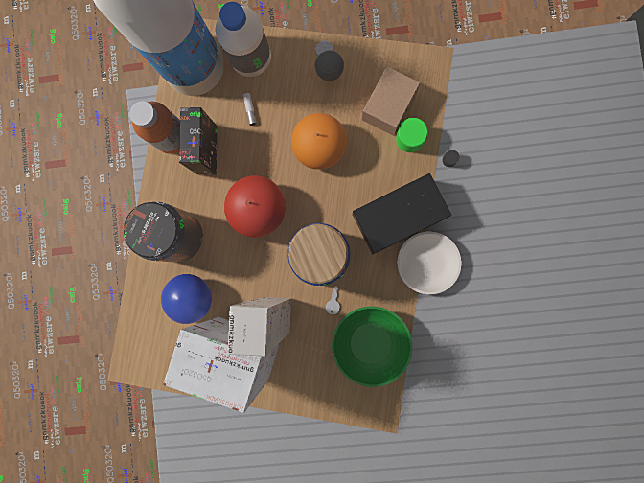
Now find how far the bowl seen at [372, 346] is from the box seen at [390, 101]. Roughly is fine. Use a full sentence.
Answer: The estimated distance from the bowl seen at [372, 346] to the box seen at [390, 101] is 33 centimetres.
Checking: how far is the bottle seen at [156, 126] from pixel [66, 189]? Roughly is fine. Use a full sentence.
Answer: Taking depth into account, the bottle seen at [156, 126] and pixel [66, 189] are 97 centimetres apart.
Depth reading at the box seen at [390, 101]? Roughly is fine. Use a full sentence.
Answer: The camera is separated from the box seen at [390, 101] by 73 centimetres.
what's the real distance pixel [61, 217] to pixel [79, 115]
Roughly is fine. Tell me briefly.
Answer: From pixel [61, 217] to pixel [79, 115] it is 29 centimetres.
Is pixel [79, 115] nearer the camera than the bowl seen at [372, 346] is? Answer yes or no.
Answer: No.
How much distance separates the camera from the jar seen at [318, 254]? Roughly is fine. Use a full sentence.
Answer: The camera is separated from the jar seen at [318, 254] by 65 centimetres.
